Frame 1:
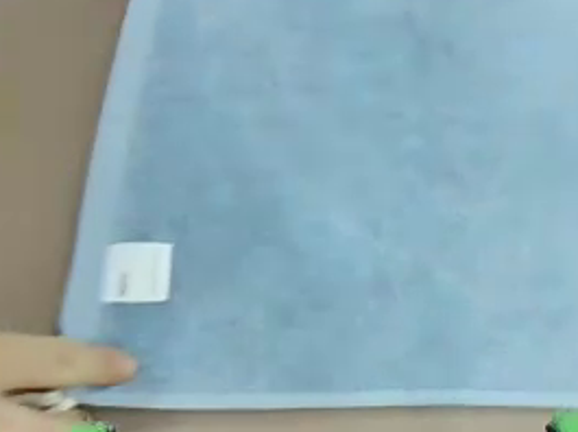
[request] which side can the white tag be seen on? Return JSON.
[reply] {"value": "left"}
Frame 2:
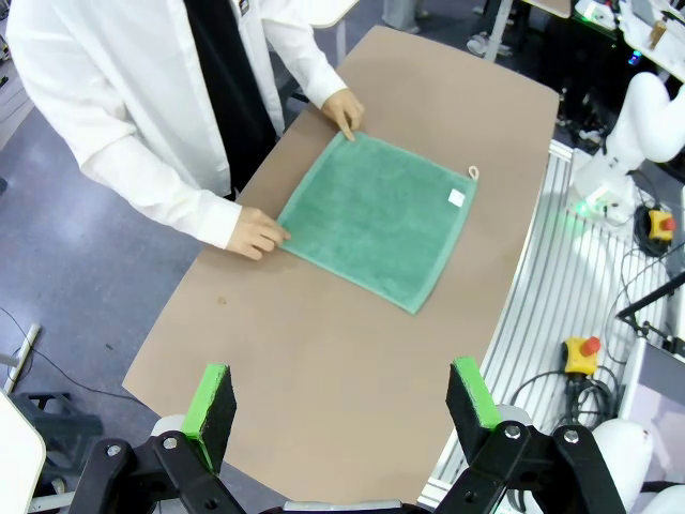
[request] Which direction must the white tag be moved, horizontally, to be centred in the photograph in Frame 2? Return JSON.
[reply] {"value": "left"}
